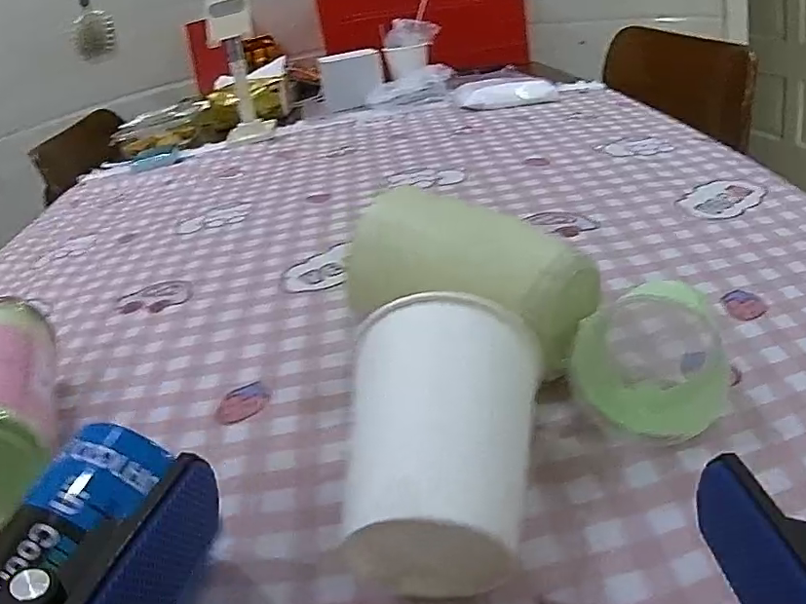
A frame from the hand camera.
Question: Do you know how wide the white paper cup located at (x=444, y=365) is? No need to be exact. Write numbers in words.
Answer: two inches

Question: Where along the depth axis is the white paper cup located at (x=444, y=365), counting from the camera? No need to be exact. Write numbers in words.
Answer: eight inches

